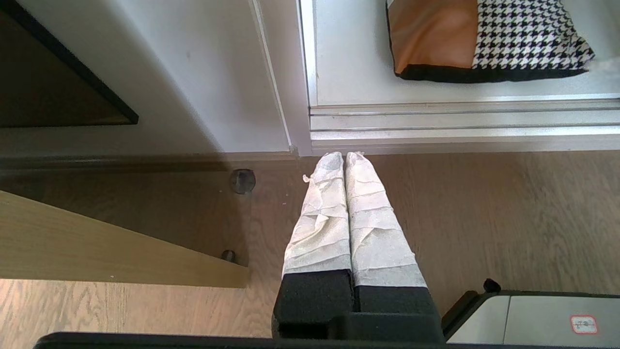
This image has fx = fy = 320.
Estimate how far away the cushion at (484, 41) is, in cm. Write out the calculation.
Actual span: about 39.6 cm
Endpoints: (389, 41), (586, 41)
Span in pixels = 586 - 389 = 197 px
Depth = focal length * actual span / span in pixels = 320 * 39.6 / 197 = 64.3 cm
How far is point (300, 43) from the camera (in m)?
0.432
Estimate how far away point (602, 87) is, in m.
0.746
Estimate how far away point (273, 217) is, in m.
0.750
